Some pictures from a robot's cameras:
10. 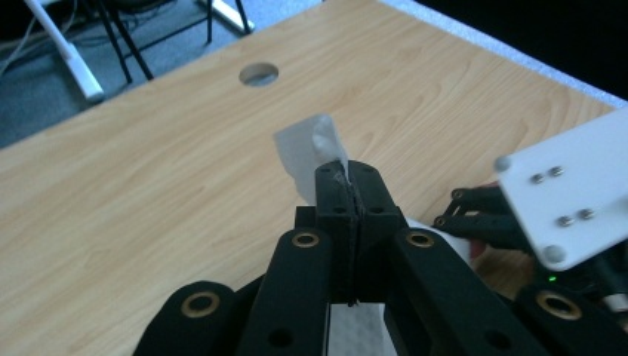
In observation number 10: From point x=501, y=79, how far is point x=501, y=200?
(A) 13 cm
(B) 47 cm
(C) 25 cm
(C)
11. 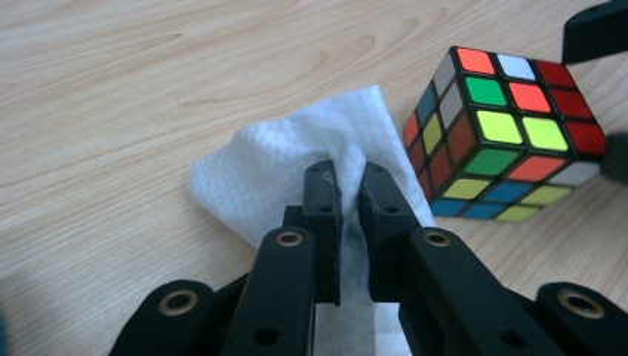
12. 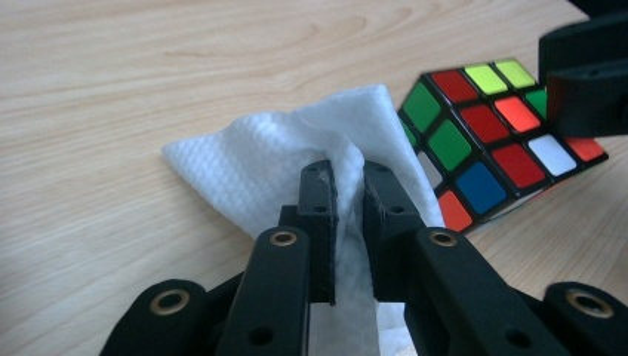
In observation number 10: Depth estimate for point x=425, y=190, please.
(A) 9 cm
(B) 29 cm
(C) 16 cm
(B)
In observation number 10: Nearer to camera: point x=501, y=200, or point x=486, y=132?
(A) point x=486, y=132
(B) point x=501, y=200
(B)
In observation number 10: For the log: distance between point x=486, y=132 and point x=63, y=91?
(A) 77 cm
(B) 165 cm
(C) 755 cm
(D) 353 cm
(B)
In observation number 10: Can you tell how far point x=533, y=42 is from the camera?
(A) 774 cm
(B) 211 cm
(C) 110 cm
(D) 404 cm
(C)
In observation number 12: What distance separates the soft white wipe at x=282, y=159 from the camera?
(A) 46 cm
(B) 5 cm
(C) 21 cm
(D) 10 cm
(D)
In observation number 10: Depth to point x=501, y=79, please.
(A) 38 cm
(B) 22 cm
(A)
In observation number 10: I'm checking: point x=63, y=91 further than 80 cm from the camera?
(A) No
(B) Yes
(B)
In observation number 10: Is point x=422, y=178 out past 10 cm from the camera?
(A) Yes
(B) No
(A)
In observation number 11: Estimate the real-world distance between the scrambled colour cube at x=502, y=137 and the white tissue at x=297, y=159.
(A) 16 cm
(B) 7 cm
(B)
